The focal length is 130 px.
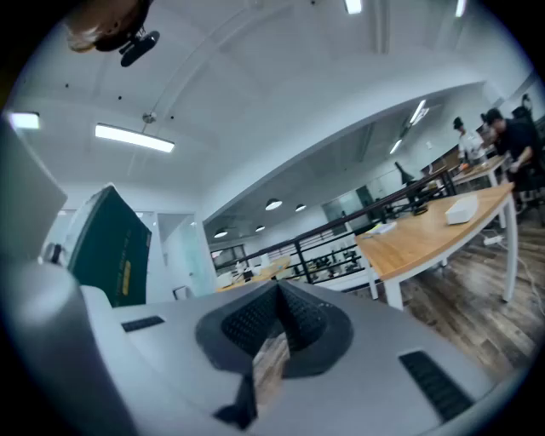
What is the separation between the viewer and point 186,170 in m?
2.452

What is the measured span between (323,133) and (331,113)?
432 mm

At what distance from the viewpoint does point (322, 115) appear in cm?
170.8

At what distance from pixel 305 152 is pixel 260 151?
76.8 cm

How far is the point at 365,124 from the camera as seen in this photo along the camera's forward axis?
4.811 ft

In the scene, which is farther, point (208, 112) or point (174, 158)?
point (174, 158)

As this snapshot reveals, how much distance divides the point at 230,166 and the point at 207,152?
0.713 m

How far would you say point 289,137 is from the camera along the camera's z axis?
6.186ft

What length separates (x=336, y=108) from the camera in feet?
5.327

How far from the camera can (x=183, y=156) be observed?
2126 mm

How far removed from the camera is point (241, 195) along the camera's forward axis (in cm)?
225.1

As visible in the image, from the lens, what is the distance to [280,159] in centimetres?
191.9

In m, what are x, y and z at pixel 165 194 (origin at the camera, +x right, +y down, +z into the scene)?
(-2.185, -0.439, 2.086)

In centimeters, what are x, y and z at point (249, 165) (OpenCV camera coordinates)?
(-44.3, -88.2, 211.5)

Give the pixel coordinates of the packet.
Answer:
(106, 247)

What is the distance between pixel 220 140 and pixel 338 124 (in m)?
2.236

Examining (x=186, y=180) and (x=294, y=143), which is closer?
(x=294, y=143)

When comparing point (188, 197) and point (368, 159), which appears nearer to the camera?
point (188, 197)
